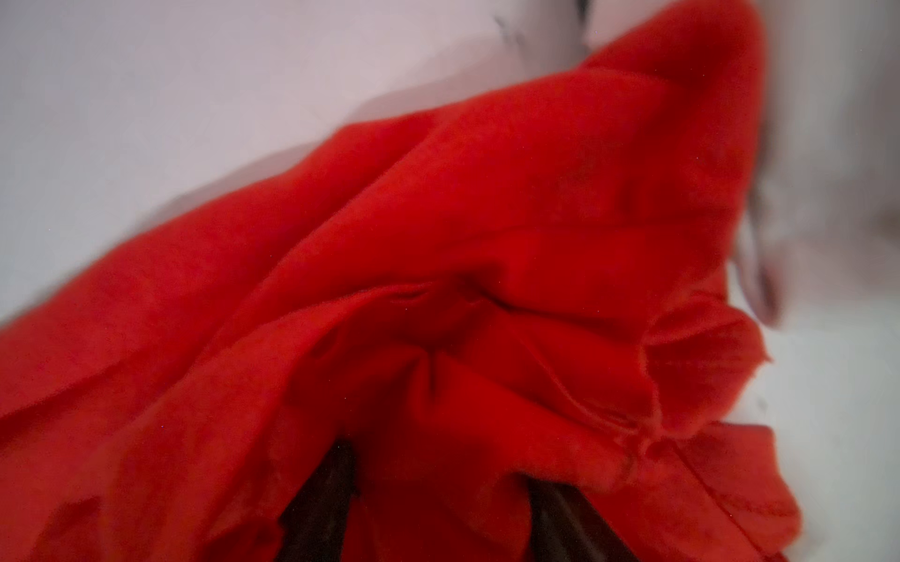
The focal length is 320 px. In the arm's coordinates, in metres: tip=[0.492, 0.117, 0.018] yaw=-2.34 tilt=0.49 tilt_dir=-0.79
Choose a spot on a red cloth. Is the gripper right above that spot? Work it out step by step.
Red cloth: pixel (232, 338)
Going straight down, the gripper lands at: (431, 457)
Gap right in the picture ≈ -0.052 m
Gap up in the picture ≈ 0.035 m
Picture right, in the arm's axes = (cos(yaw), sin(yaw)) = (cos(-2.34), sin(-2.34)) = (-0.696, -0.718)
Picture up, in the arm's axes = (-sin(yaw), cos(yaw)) = (0.718, -0.696)
Move = gap right · picture right + gap up · picture up = -0.052 · (-0.696, -0.718) + 0.035 · (0.718, -0.696) = (0.061, 0.013) m
Goal = tip + move = (0.492, 0.117) + (0.061, 0.013) = (0.553, 0.130) m
Distance to move = √(0.061² + 0.013²) = 0.062 m
Lined up (within 0.02 m)? 0.062 ≥ 0.02, so no
